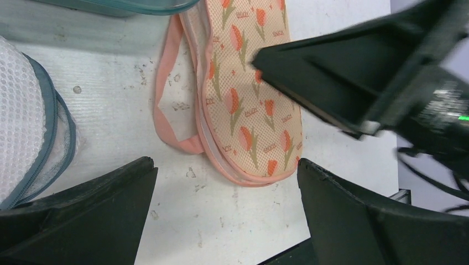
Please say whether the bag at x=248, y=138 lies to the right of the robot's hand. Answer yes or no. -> yes
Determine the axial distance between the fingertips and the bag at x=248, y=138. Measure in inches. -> 4.0in
